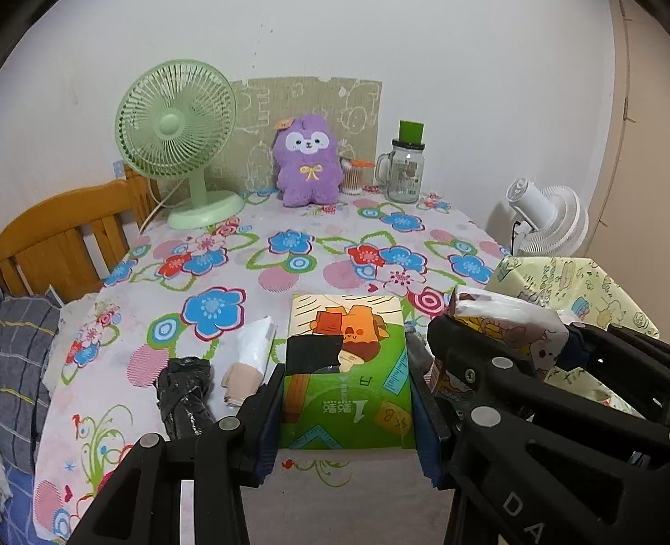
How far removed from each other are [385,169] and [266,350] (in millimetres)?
491

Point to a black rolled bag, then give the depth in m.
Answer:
(184,395), 0.169 m

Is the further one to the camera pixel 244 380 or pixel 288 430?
pixel 244 380

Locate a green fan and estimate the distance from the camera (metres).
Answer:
(179,136), 0.352 metres

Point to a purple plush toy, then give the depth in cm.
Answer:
(307, 163), 52.7 cm

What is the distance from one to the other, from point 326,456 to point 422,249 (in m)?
0.387

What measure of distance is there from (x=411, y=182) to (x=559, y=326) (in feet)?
1.773

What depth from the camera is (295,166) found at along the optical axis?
52.8cm

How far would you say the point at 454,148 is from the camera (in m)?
0.681

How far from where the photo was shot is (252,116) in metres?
0.550

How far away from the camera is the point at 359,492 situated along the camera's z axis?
0.150 metres

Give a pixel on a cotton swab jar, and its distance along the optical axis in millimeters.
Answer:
(352, 175), 601 millimeters

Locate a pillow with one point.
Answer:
(12, 340)

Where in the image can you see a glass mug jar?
[404, 168]

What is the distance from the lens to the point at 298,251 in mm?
411

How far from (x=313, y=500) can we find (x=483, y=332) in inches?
6.30

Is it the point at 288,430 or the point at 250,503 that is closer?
the point at 288,430

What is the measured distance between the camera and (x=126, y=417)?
0.177 m

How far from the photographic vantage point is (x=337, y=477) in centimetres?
16.0

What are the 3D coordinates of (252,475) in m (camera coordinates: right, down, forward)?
(-0.023, 0.053, 0.057)

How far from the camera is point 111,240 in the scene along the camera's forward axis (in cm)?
57.6

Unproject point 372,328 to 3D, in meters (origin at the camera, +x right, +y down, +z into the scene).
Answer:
(0.016, 0.023, 0.114)

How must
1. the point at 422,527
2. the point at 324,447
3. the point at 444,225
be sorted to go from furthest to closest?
1. the point at 444,225
2. the point at 422,527
3. the point at 324,447
